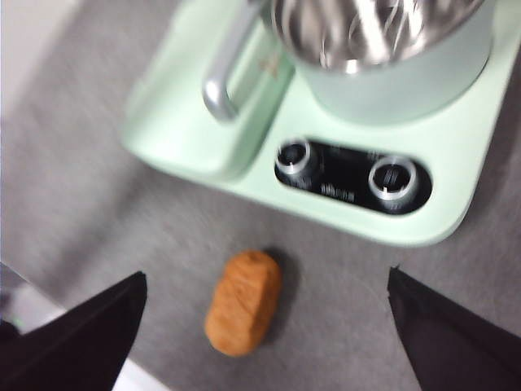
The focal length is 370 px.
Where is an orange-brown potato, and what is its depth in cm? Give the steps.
Pixel: (241, 311)
Endpoints: (226, 354), (261, 252)
Apparent size = √((261 − 226)² + (354 − 252)²) = 108 px
Actual size ≈ 9.2 cm
Depth = focal length × actual size ÷ apparent size = 370 × 9.2 ÷ 108 = 31.5 cm
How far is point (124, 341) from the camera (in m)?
0.107
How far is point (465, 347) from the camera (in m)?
0.082
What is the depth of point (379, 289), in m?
0.312
